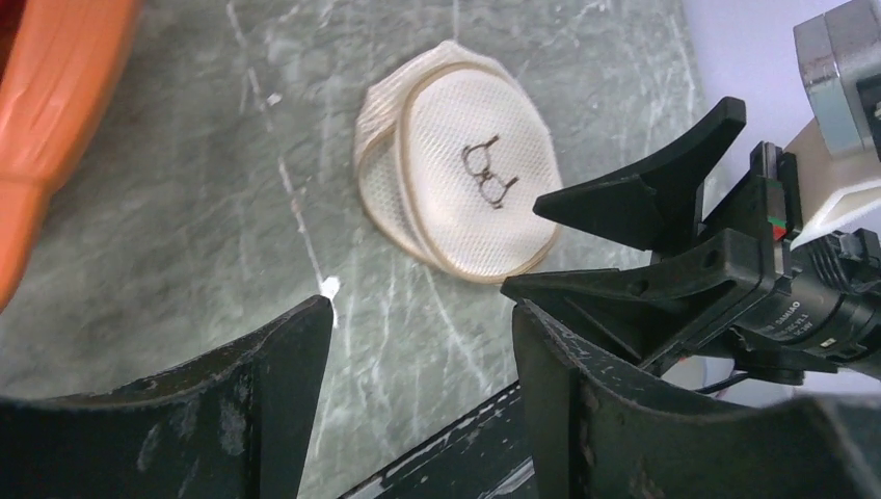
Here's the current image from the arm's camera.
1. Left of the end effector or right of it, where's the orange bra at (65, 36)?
left
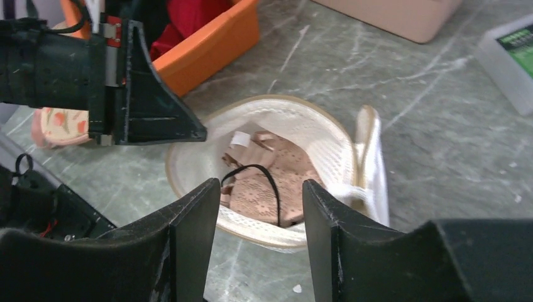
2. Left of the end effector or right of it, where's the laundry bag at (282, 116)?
right
